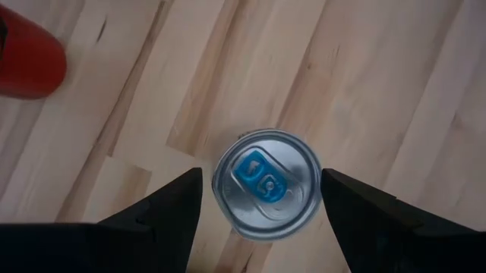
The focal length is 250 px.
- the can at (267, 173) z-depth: 122 millimetres
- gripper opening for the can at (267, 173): 55 millimetres
